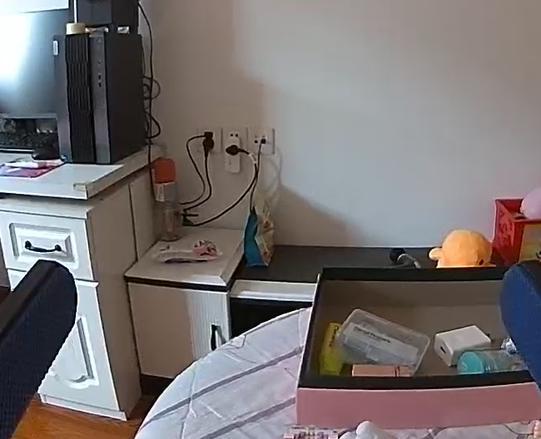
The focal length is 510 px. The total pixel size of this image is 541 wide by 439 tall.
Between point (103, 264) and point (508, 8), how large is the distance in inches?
56.65

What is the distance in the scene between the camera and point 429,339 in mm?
516

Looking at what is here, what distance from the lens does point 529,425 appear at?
0.409 m

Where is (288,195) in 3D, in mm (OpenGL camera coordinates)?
(58, 78, -1687)

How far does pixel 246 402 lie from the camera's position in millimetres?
477

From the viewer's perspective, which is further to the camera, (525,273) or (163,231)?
(163,231)

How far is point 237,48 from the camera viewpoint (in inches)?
61.86

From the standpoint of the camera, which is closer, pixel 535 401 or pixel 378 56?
pixel 535 401

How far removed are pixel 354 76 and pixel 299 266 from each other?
0.614 metres

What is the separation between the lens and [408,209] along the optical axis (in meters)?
1.643

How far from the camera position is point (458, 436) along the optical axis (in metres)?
0.412

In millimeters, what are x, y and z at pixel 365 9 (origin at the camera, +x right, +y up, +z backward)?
(299, 647, -1480)

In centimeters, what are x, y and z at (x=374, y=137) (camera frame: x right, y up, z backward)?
(33.2, 25.6, -159.2)

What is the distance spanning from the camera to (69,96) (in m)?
1.329

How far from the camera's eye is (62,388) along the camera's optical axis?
141.8 centimetres

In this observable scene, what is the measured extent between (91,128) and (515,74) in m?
1.316

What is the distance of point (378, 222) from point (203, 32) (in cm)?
84.8

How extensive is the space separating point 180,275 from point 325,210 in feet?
1.766

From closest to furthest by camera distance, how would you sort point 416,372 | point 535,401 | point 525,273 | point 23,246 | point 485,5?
point 525,273
point 535,401
point 416,372
point 23,246
point 485,5

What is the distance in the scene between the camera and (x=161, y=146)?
169.1 cm

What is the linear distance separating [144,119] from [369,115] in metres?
0.723

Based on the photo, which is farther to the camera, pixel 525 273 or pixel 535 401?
pixel 535 401

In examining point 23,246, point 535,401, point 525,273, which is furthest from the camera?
point 23,246
